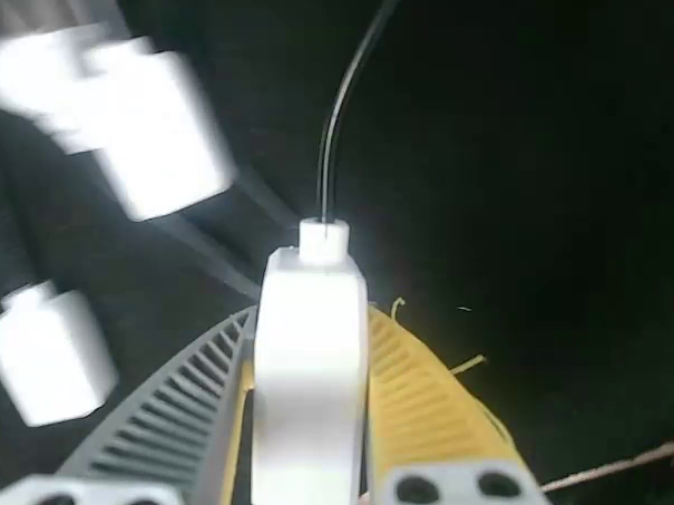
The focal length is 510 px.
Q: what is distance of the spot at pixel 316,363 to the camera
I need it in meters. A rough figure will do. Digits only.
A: 0.11
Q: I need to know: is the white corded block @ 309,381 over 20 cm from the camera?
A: No
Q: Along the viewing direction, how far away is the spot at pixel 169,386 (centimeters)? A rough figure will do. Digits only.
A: 10
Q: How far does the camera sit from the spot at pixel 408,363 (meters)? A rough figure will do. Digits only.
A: 0.11
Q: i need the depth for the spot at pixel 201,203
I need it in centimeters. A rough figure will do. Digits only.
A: 20
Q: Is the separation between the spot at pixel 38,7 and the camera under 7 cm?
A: No
